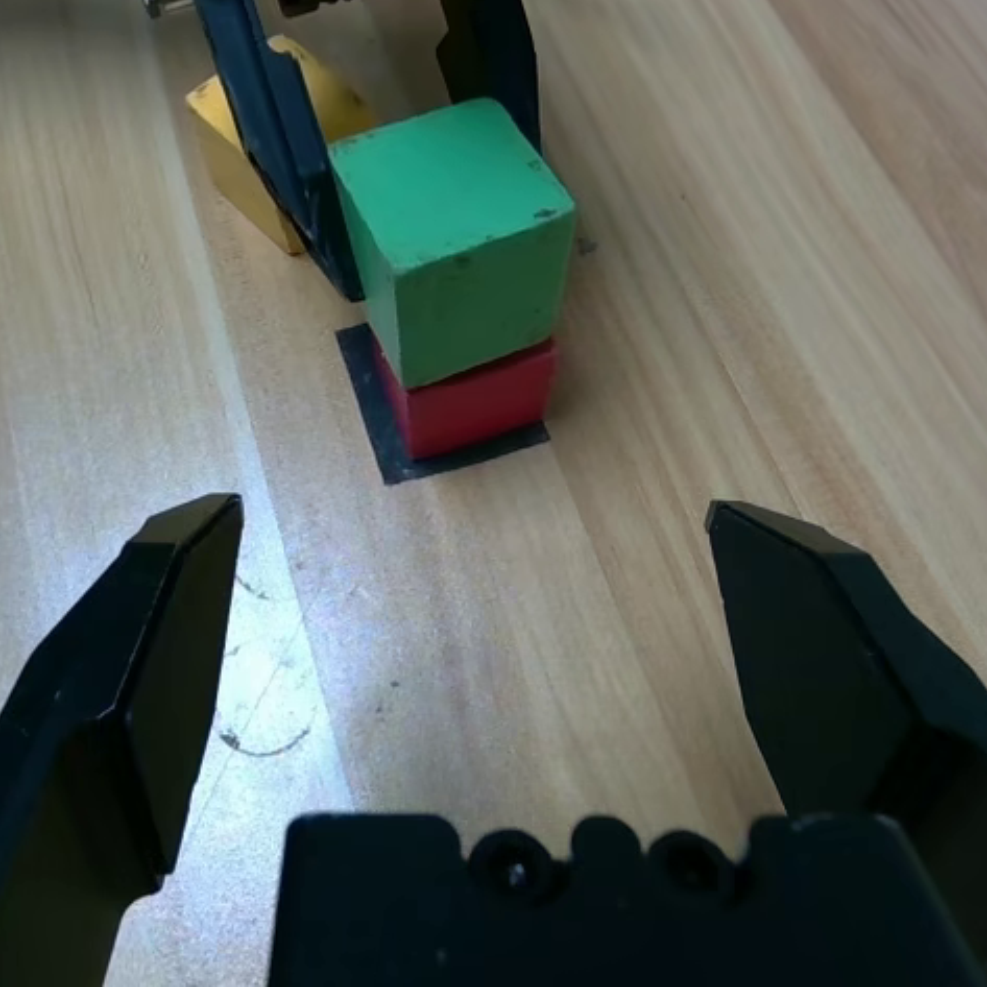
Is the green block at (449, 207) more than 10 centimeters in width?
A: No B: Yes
A
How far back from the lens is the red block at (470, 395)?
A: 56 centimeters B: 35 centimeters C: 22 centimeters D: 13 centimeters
C
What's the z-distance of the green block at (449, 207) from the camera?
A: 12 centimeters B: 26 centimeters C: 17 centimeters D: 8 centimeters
C
